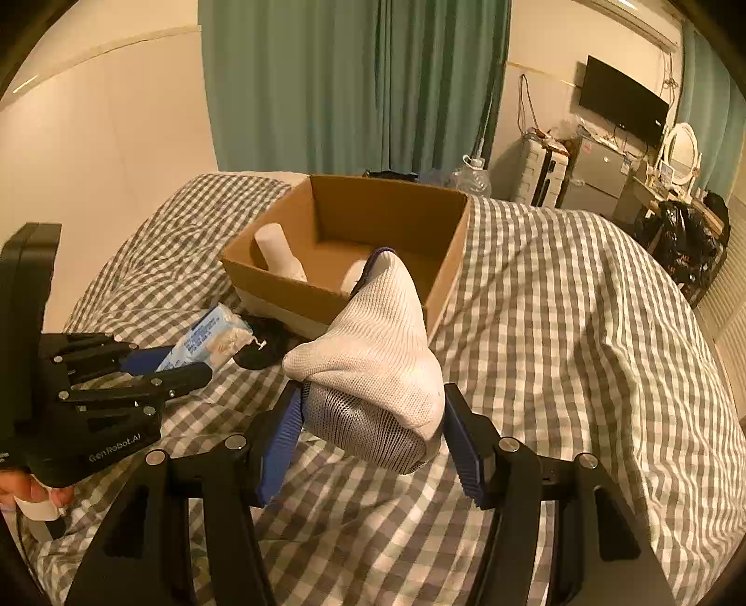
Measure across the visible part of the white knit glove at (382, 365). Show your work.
True size: about 5.3 cm
Edges: (303, 391), (430, 350)
Size in the image = sqrt((430 - 303)^2 + (391 - 350)^2) = 133 px
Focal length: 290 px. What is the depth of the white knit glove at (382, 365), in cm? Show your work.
Depth = focal length * true size / size in the image = 290 * 5.3 / 133 = 11.6 cm
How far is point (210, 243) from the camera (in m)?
0.42
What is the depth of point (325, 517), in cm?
14.6
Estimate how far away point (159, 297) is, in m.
0.31
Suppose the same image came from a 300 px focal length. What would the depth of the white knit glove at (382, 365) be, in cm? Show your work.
Depth = focal length * true size / size in the image = 300 * 5.3 / 133 = 12.0 cm
